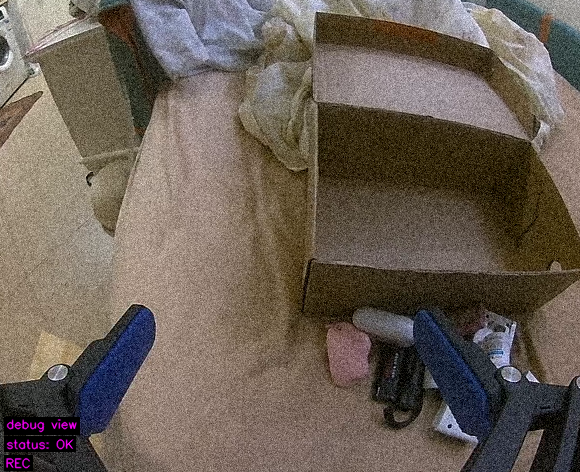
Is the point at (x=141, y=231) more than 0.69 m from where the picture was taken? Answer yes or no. No
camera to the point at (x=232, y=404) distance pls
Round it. About 0.23 m
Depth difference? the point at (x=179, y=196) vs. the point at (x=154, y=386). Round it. About 0.12 m
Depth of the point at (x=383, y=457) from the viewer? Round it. About 0.20 m
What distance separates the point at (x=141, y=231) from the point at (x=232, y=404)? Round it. About 0.22 m
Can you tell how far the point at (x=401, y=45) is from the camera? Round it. About 0.38 m
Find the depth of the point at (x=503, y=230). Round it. About 0.34 m
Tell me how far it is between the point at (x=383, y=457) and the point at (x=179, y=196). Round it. About 0.35 m
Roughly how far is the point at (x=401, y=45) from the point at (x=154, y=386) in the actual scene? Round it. About 0.52 m
